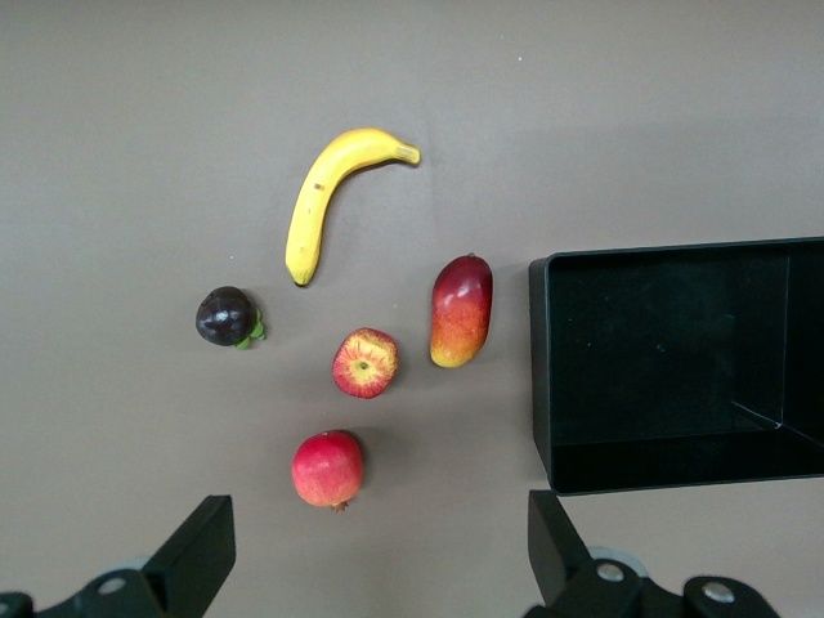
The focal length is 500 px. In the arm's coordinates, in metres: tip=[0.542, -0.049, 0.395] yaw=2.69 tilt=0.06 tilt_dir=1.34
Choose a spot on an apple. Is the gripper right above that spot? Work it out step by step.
Apple: at (365, 363)
Spot straight below the gripper: (402, 317)
Offset right in the picture ≈ -0.038 m
Offset up in the picture ≈ -0.038 m
Picture right, in the arm's axes = (cos(yaw), sin(yaw)) = (cos(2.69), sin(2.69)) = (-0.900, 0.436)
Picture up, in the arm's axes = (-sin(yaw), cos(yaw)) = (-0.436, -0.900)
Move = offset right × picture right + offset up × picture up = -0.038 × (-0.900, 0.436) + (-0.038) × (-0.436, -0.900) = (0.051, 0.018) m
Target = tip + move = (0.542, -0.049) + (0.051, 0.018) = (0.593, -0.031) m
Distance to move = √(0.051² + 0.018²) = 0.054 m
Lined up (within 0.02 m)? 0.054 ≥ 0.02, so no
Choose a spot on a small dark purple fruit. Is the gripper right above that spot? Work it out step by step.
Small dark purple fruit: at (227, 321)
Spot straight below the gripper: (402, 317)
Offset right in the picture ≈ -0.179 m
Offset up in the picture ≈ 0.009 m
Picture right, in the arm's axes = (cos(yaw), sin(yaw)) = (cos(2.69), sin(2.69)) = (-0.900, 0.436)
Picture up, in the arm's axes = (-sin(yaw), cos(yaw)) = (-0.436, -0.900)
Move = offset right × picture right + offset up × picture up = -0.179 × (-0.900, 0.436) + 0.009 × (-0.436, -0.900) = (0.157, -0.086) m
Target = tip + move = (0.542, -0.049) + (0.157, -0.086) = (0.699, -0.135) m
Distance to move = √(0.157² + (-0.086)²) = 0.179 m
Lined up (within 0.02 m)? 0.179 ≥ 0.02, so no
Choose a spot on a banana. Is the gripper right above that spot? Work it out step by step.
Banana: at (358, 148)
Spot straight below the gripper: (402, 317)
Offset right in the picture ≈ -0.039 m
Offset up in the picture ≈ 0.179 m
Picture right, in the arm's axes = (cos(yaw), sin(yaw)) = (cos(2.69), sin(2.69)) = (-0.900, 0.436)
Picture up, in the arm's axes = (-sin(yaw), cos(yaw)) = (-0.436, -0.900)
Move = offset right × picture right + offset up × picture up = -0.039 × (-0.900, 0.436) + 0.179 × (-0.436, -0.900) = (-0.043, -0.178) m
Target = tip + move = (0.542, -0.049) + (-0.043, -0.178) = (0.499, -0.227) m
Distance to move = √((-0.043)² + (-0.178)²) = 0.183 m
Lined up (within 0.02 m)? 0.183 ≥ 0.02, so no
